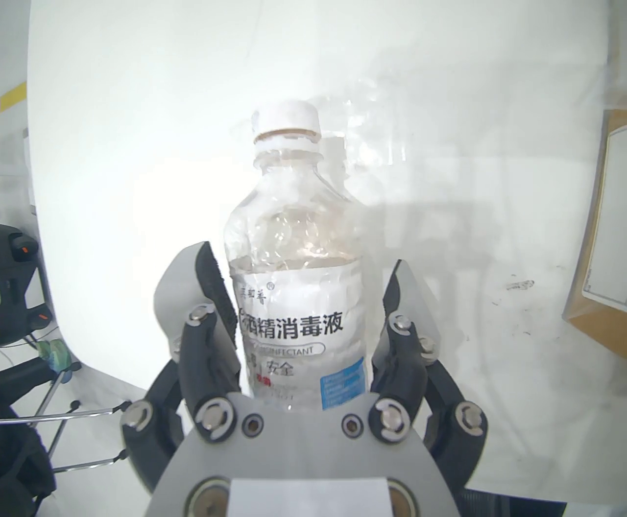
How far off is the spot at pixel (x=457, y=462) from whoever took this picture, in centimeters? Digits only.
6.2

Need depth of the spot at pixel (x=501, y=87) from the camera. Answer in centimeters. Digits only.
12.5

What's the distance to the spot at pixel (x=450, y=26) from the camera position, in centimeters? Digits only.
12.6

